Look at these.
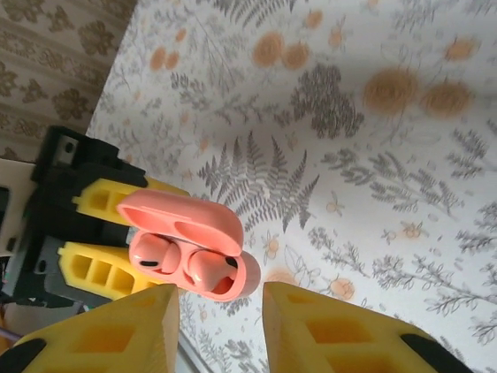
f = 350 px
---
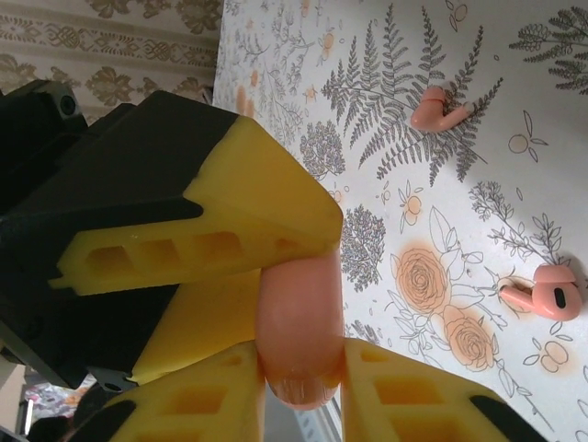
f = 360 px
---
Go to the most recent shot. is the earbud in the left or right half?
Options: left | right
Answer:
right
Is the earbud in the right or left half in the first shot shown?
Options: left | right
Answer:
left
